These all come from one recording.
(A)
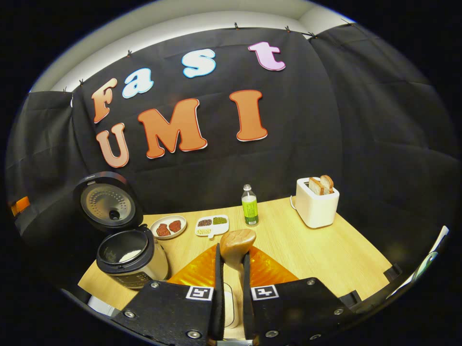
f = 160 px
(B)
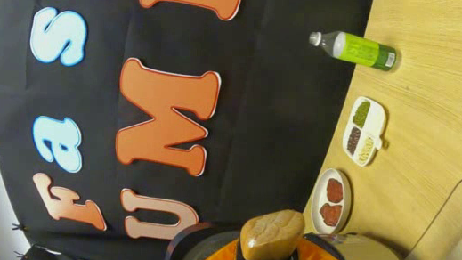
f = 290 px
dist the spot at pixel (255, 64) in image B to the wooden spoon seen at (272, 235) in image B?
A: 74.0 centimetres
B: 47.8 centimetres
A
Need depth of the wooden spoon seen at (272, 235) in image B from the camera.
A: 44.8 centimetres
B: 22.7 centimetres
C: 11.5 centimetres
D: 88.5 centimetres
C
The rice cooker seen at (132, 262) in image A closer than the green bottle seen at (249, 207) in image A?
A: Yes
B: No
A
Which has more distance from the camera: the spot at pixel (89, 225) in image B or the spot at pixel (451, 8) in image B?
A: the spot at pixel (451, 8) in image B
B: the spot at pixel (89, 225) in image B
B
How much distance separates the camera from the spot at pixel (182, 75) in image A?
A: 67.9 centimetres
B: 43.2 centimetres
A
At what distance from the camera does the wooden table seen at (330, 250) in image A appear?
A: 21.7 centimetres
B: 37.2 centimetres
B
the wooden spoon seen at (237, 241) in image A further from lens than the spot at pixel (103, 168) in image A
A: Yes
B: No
B
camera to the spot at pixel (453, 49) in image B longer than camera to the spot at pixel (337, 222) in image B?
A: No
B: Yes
A
